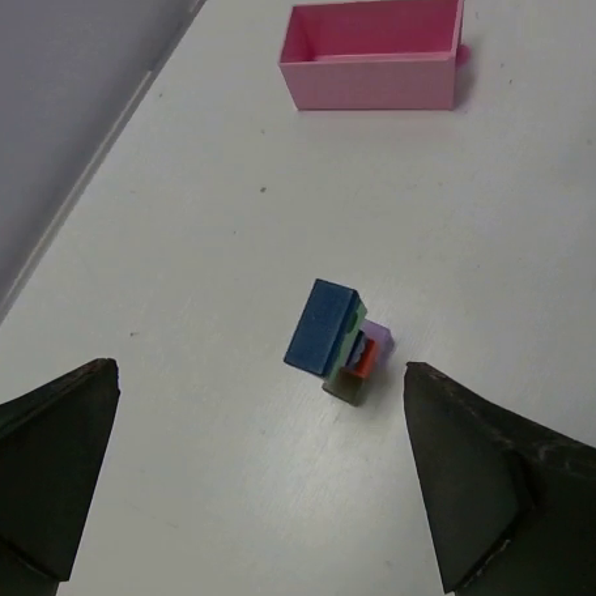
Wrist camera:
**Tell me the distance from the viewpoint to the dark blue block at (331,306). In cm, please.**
33.2 cm.

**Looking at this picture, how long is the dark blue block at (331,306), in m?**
0.059 m.

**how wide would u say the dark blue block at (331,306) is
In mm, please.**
29 mm.

